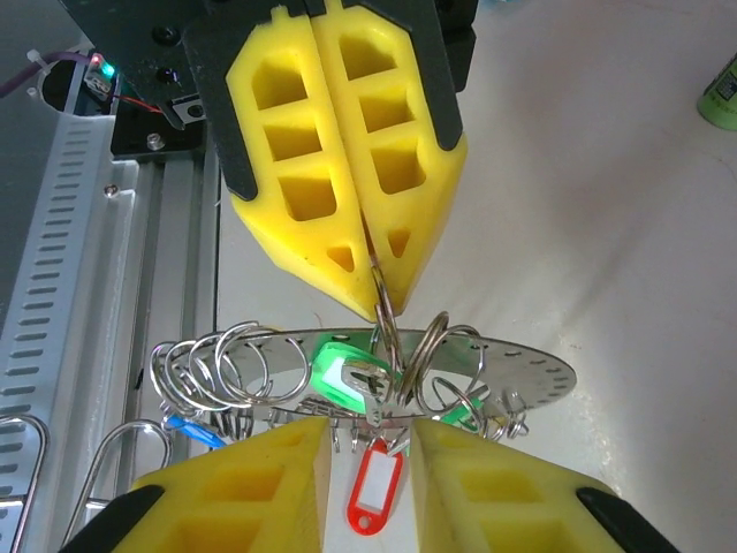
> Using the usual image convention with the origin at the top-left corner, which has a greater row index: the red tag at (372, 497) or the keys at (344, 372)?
The red tag
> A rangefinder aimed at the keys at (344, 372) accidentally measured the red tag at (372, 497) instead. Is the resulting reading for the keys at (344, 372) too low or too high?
Too high
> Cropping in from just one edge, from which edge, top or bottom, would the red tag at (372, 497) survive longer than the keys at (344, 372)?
Top
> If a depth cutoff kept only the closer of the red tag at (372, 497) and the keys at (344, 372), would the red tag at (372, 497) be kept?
No
